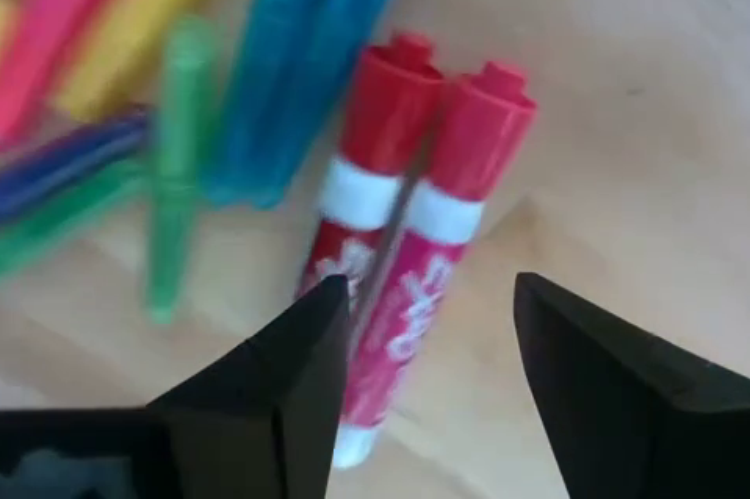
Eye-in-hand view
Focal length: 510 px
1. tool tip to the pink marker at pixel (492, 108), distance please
About 4.1 centimetres from the pink marker at pixel (492, 108).
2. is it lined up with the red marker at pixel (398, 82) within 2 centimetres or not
No
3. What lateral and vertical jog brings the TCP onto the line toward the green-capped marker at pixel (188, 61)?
5.5 centimetres left and 4.8 centimetres up.
